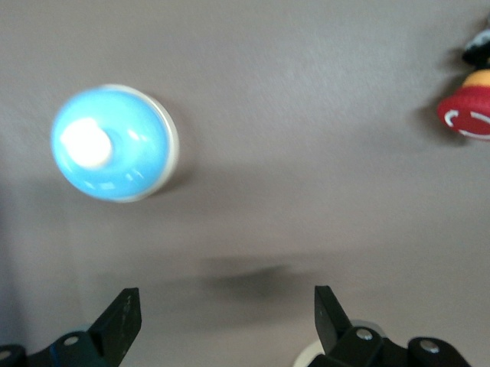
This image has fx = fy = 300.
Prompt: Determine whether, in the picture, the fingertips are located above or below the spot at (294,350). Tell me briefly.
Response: The fingertips appear above the spot at (294,350) in the picture.

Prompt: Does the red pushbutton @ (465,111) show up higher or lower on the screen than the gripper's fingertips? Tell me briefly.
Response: The red pushbutton @ (465,111) is higher in the photo.

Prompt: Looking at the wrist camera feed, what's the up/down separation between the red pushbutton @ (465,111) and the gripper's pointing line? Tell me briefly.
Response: 0.10 meters up.

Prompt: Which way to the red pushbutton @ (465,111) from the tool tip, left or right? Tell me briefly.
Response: Hmm, right.

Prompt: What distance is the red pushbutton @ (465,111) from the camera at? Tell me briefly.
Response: About 0.15 meters from the camera.

